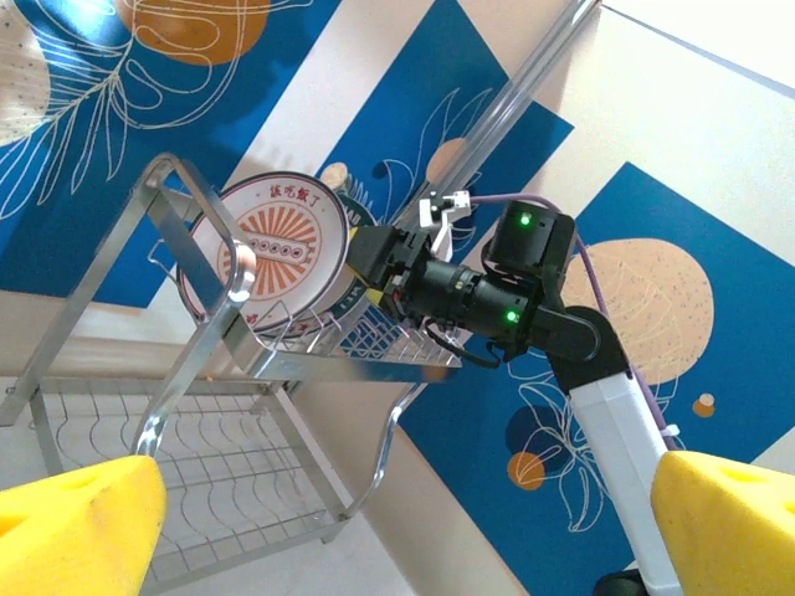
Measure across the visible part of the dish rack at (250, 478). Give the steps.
True size ≈ 48.8 cm
Edge pixels: (65, 304), (355, 513)
Size in pixels = √((355 − 65)² + (513 − 304)²) = 357 px
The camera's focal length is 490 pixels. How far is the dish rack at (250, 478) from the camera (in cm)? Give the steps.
Depth = focal length × true size ÷ size in pixels = 490 × 48.8 ÷ 357 = 67.0 cm
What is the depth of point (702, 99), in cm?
73.9
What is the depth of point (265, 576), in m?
0.640
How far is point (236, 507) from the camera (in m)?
0.653
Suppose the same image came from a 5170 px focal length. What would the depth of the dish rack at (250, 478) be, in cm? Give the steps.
Depth = focal length × true size ÷ size in pixels = 5170 × 48.8 ÷ 357 = 706.7 cm
